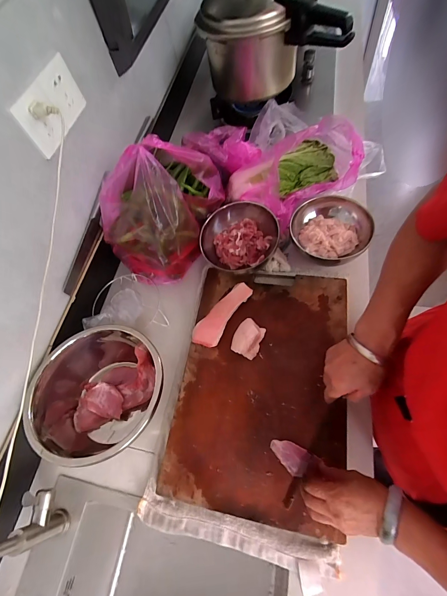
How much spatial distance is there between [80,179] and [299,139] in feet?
1.49

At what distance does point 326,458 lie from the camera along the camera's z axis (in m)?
0.43

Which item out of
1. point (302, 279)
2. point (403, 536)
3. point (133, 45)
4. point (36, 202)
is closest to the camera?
point (403, 536)

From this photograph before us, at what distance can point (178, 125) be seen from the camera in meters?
0.94

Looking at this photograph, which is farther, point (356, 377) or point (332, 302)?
point (332, 302)

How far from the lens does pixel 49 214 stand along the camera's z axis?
20.20 inches

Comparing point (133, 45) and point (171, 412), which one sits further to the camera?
point (133, 45)

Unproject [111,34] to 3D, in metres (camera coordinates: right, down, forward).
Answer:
(-0.241, -0.570, 0.606)

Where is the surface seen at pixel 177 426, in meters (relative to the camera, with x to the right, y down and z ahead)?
(-0.084, 0.233, 0.507)

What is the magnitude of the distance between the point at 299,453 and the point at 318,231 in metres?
0.43

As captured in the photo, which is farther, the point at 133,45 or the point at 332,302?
the point at 133,45

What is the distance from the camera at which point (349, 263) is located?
0.60 meters

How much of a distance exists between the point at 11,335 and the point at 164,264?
0.954 feet

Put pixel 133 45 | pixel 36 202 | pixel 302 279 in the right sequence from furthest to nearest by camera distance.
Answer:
1. pixel 133 45
2. pixel 302 279
3. pixel 36 202

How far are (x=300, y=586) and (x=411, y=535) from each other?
0.21 m

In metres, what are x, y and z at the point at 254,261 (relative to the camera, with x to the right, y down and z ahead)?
(0.067, -0.079, 0.603)

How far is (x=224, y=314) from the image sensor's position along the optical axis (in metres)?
0.57

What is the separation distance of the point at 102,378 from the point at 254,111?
33.66 inches

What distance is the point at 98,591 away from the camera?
0.56m

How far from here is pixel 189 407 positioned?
1.692 ft

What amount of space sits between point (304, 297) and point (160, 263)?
310 mm

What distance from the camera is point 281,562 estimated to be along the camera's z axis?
0.42 m

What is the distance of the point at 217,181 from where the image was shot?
625 millimetres
